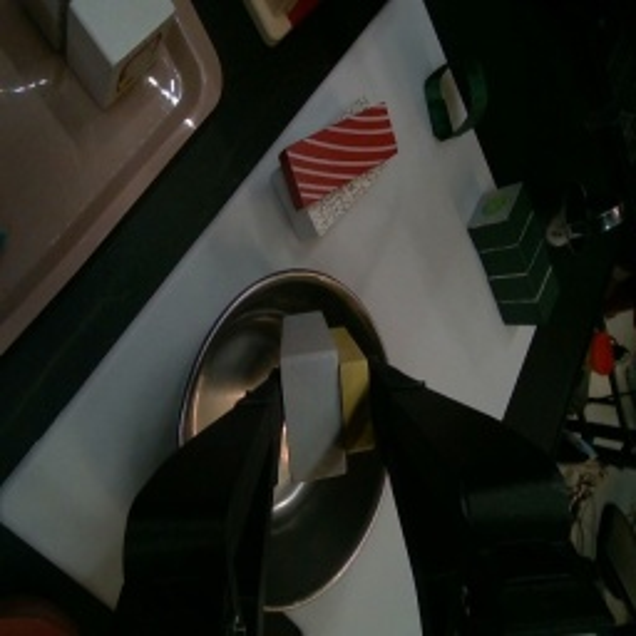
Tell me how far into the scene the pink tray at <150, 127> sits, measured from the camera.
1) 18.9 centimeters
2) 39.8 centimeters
1) 18.9 centimeters
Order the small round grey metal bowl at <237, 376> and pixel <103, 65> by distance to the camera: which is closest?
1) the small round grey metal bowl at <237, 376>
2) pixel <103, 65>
2) pixel <103, 65>
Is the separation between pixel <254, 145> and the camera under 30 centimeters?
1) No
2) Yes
2) Yes
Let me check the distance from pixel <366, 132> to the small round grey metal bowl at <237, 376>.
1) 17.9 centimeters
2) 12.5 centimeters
2) 12.5 centimeters
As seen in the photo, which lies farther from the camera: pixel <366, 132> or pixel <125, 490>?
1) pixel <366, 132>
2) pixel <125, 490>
1) pixel <366, 132>
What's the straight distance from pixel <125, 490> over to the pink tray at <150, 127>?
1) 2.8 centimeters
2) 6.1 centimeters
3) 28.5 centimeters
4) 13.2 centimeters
4) 13.2 centimeters
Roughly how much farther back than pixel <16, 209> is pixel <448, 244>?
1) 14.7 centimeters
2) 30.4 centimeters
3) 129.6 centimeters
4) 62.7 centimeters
1) 14.7 centimeters
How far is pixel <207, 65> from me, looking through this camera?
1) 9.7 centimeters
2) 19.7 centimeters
2) 19.7 centimeters
